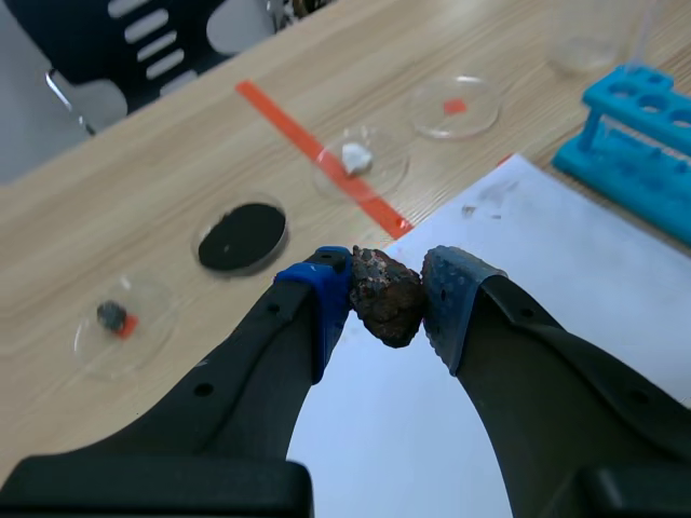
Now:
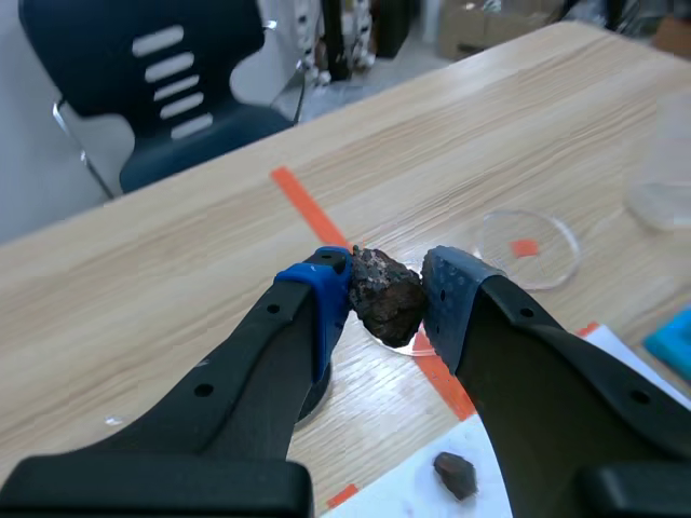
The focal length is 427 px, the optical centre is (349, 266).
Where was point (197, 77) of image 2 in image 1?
[174, 33]
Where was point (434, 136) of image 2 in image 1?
[378, 31]
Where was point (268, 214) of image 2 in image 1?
[235, 118]
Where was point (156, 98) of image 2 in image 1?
[139, 59]
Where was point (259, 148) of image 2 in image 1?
[224, 68]
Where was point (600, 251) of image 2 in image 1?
[522, 99]
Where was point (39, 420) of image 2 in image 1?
[67, 290]
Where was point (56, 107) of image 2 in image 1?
[48, 75]
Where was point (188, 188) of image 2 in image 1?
[166, 110]
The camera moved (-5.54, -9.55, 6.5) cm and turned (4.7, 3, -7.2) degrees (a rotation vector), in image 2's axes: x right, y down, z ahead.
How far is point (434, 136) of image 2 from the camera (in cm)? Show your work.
In image 1: (378, 31)
Lens distortion: small
With the camera's turn undone = (378, 31) rotated by (-4.7, -3, 7.2) degrees = (381, 79)
Disparity in y = 79 - 136 = -57 px
Pixels from centre = 79 - 266 = -187 px
Depth = (focal length * move down - pixels from centre * move ahead) / disparity = (427 * (-9.55) - (-187) * 6.5) / (-57) = (-4077.85 - (-1215.5)) / (-57) = -2862.35 / (-57) = 50.2 cm
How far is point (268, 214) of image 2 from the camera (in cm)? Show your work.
In image 1: (235, 118)
Lens distortion: small
With the camera's turn undone = (235, 118) rotated by (-4.7, -3, 7.2) degrees = (231, 140)
Disparity in y = 140 - 214 = -74 px
Pixels from centre = 140 - 266 = -126 px
Depth = (focal length * move down - pixels from centre * move ahead) / disparity = (427 * (-9.55) - (-126) * 6.5) / (-74) = (-4077.85 - (-819)) / (-74) = -3258.85 / (-74) = 44.0 cm
